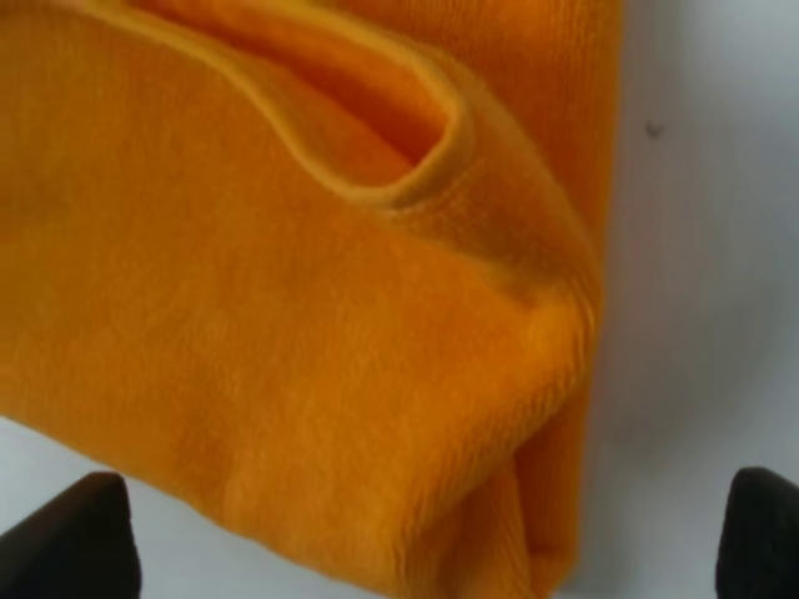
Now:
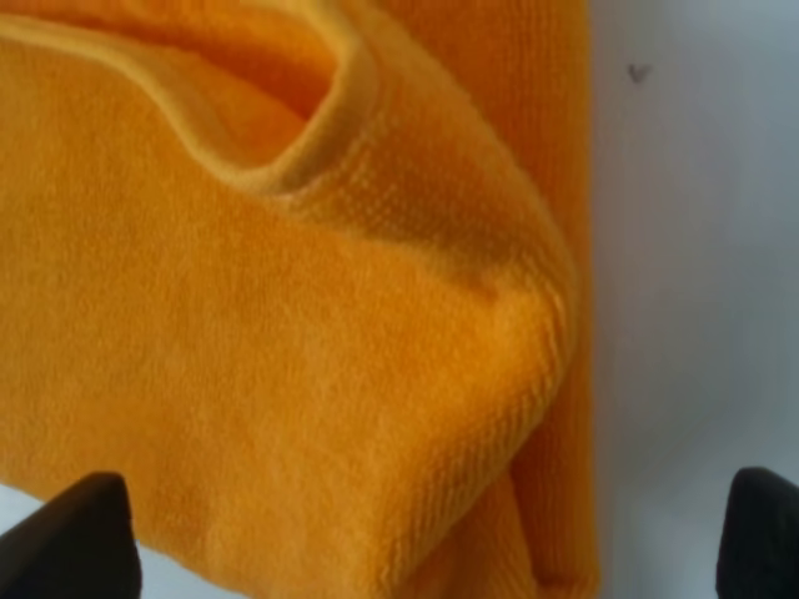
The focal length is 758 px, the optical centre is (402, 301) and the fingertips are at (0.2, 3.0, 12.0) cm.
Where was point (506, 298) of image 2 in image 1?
[543, 308]
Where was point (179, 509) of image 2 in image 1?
[202, 459]
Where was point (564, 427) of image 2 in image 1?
[566, 416]
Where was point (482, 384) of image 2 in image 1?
[514, 376]
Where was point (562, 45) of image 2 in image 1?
[599, 104]
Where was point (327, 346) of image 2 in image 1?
[369, 327]
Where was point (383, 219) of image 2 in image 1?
[471, 238]
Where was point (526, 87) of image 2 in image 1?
[566, 134]
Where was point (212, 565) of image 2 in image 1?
[230, 512]
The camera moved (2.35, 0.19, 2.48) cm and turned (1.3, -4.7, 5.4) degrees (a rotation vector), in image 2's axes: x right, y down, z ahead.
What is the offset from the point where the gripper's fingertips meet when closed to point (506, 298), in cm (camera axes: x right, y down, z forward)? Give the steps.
Same point in image 1: (543, 308)
Lens distortion: small
With the camera's turn undone = (543, 308) rotated by (-1.3, 4.7, -5.4) degrees = (609, 309)
Disparity in x = 609 - 506 = 103 px
Pixels from centre = 609 - 402 = 207 px
Depth = (focal length * move right - pixels from centre * move ahead) / disparity = (758 * 2.35 - 207 * 2.48) / 103 = (1781.3 - 513.36) / 103 = 1267.94 / 103 = 12.3 cm
Right of the camera = (x - centre x) * depth / focal length = (506 - 402) * 12.3 / 758 = 1.7 cm
Down from the camera = (y - centre y) * depth / focal length = (298 - 301) * 12.3 / 758 = 0.0 cm
Offset = (right, down, depth) - fingertips = (1.7, 0.0, 12.3) - (0.2, 3.0, 12.0) = (1.5, -3.0, 0.3) cm
Would closing now pinch that exact spot? no
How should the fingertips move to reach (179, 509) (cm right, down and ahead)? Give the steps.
Same point in image 1: (202, 459)
Lens distortion: small
With the camera's turn undone = (202, 459) rotated by (-1.3, 4.7, -5.4) degrees = (283, 489)
Disparity in x = 283 - 179 = 104 px
Pixels from centre = 283 - 402 = -119 px
Depth = (focal length * move right - pixels from centre * move ahead) / disparity = (758 * 2.35 - (-119) * 2.48) / 104 = (1781.3 - (-295.12)) / 104 = 2076.42 / 104 = 20.0 cm
Right of the camera = (x - centre x) * depth / focal length = (179 - 402) * 20.0 / 758 = -5.9 cm
Down from the camera = (y - centre y) * depth / focal length = (509 - 301) * 20.0 / 758 = 5.5 cm
Offset = (right, down, depth) - fingertips = (-5.9, 5.5, 20.0) - (0.2, 3.0, 12.0) = (-6.1, 2.5, 8.0) cm
Would closing now pinch that exact spot? no
